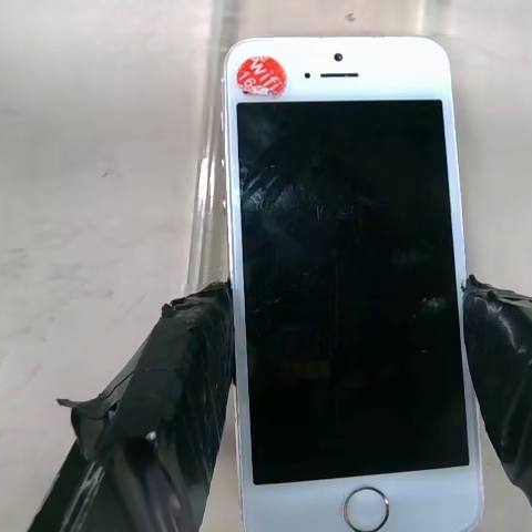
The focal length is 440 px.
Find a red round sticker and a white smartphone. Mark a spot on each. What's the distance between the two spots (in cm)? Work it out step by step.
Red round sticker: pixel (256, 74), depth ≈ 10.1 cm
White smartphone: pixel (346, 289), depth ≈ 9.8 cm
Offset across the image ≈ 5.4 cm
Depth offset = 10.1 - 9.8 = 0.3 cm
Straight-line distance = √(offset across the image² + depth offset²) = √(5.4² + 0.3²) = 5.4 cm
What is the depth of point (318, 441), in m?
0.094
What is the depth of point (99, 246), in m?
0.107
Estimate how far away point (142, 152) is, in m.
0.109
